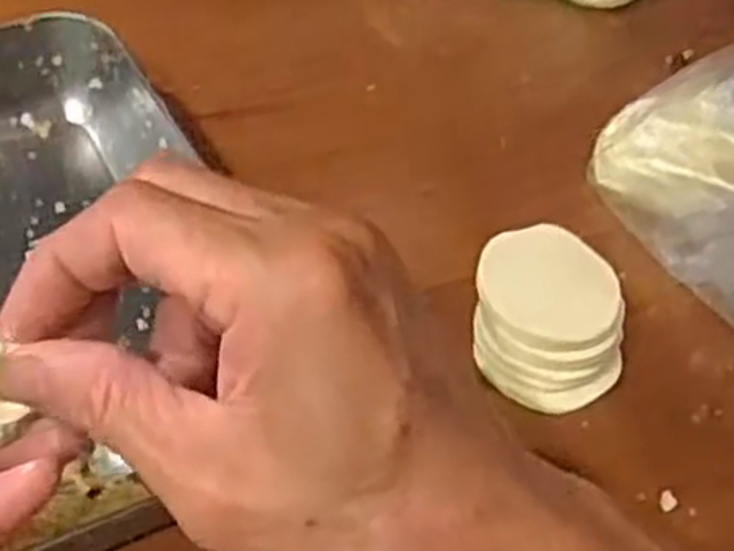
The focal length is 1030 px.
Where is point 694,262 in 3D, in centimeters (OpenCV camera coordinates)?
(13.9, -0.5, 44.4)

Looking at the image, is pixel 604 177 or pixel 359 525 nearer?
pixel 359 525

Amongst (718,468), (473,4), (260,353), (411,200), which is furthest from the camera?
(473,4)

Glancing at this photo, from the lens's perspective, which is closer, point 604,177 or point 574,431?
point 574,431

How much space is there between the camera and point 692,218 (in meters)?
0.454

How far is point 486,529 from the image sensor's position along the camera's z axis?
0.741 feet

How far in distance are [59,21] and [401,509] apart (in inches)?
13.20

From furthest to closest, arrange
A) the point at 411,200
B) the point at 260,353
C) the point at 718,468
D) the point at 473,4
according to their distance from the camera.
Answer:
the point at 473,4
the point at 411,200
the point at 718,468
the point at 260,353

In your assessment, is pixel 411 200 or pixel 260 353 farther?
pixel 411 200

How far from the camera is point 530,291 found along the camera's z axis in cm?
41.1

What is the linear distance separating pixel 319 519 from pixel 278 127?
12.47 inches

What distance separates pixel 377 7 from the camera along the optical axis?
58.0cm

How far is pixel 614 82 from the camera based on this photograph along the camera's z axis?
0.609 m

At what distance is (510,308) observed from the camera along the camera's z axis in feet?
1.336

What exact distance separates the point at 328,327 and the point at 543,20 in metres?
0.439

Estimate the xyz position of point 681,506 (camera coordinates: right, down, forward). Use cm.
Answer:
(11.5, 8.4, 37.9)

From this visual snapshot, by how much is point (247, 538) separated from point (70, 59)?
1.048 ft

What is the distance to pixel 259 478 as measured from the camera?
21.8 centimetres

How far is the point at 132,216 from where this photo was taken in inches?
9.02

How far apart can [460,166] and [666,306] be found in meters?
0.114

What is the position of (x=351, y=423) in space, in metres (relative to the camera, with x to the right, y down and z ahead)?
(-0.003, 0.031, 0.216)

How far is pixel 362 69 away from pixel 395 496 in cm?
35.0

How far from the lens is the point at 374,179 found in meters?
0.487
